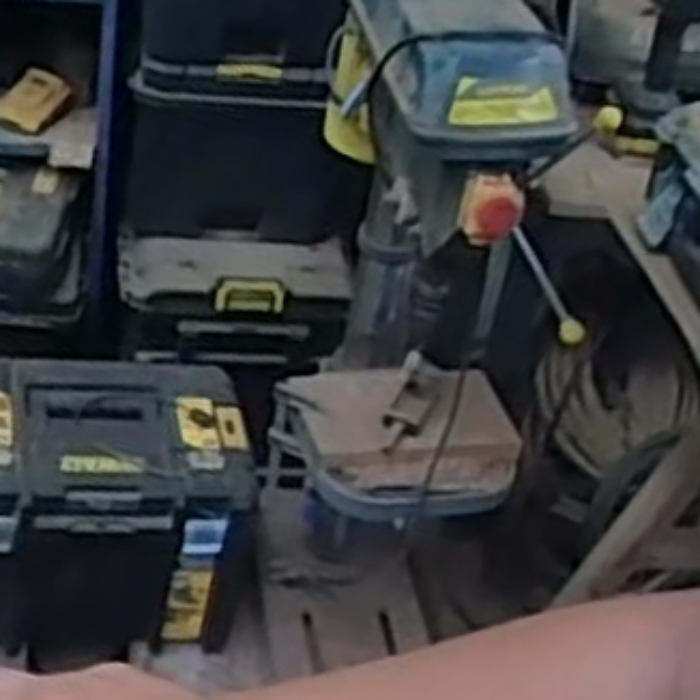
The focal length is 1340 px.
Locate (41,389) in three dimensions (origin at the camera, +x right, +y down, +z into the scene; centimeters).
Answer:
(-43.1, 5.6, 185.2)

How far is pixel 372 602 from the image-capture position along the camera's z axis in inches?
77.75

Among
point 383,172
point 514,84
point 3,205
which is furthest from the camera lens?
point 3,205

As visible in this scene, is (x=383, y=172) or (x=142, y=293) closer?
(x=383, y=172)

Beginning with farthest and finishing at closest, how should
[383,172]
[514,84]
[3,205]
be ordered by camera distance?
[3,205], [383,172], [514,84]

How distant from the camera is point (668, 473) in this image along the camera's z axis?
1.670 m

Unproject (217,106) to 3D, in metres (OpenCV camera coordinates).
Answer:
(-0.190, -0.351, 1.910)

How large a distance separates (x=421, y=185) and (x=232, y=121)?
573mm

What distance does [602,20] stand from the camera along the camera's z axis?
1.925m

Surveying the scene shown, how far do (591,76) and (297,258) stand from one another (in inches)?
20.12

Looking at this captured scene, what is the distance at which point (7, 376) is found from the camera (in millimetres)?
1855

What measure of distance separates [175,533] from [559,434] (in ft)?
1.860

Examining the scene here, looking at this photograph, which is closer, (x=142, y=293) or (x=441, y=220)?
(x=441, y=220)

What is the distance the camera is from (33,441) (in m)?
1.756

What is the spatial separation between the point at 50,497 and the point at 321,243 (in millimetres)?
624

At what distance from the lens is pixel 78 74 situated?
6.494ft

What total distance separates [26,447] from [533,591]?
2.607ft

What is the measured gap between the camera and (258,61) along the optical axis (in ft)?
6.202

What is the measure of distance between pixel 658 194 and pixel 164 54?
0.844m

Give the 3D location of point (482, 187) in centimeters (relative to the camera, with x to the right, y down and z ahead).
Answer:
(13.5, -16.7, 138.7)

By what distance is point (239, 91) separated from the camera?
74.83 inches

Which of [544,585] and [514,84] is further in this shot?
[544,585]

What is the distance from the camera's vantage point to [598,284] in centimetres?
207.2
